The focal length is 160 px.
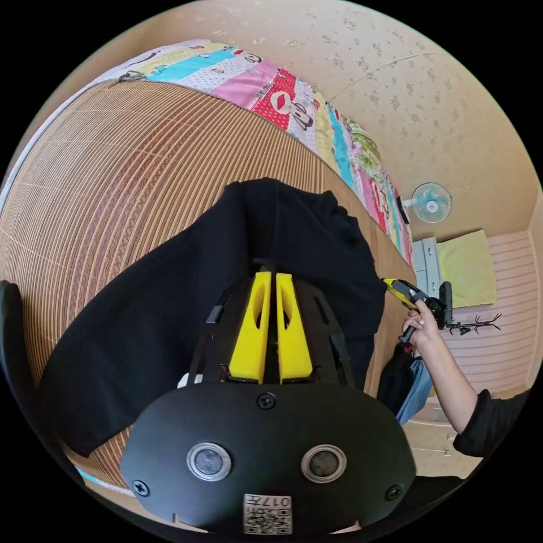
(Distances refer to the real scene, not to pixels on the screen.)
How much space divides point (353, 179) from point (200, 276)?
0.634 metres

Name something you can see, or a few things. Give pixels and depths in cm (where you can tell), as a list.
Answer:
- striped mat [113,186]
- small fan [431,202]
- bright quilt [283,102]
- black shirt [169,305]: 14.4 cm

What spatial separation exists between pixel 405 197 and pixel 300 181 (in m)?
1.563

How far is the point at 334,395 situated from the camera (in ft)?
0.156

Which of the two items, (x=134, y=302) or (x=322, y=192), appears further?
(x=322, y=192)

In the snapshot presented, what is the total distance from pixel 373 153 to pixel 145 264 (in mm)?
1102

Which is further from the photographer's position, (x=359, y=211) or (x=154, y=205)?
(x=359, y=211)

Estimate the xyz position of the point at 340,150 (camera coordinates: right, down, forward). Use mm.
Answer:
(263, -503, 480)

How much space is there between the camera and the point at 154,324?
130 mm

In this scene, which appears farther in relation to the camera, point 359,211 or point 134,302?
point 359,211

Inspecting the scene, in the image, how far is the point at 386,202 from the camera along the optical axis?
0.706 meters

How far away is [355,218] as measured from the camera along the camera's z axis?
0.371 m

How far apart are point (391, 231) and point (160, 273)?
0.956m

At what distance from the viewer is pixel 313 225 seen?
26.4 cm

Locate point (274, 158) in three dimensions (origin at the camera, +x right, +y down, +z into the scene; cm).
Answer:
(0.0, -23.9, 26.7)

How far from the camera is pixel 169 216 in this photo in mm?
161

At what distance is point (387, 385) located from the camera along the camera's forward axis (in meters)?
0.426

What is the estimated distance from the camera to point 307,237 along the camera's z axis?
257mm
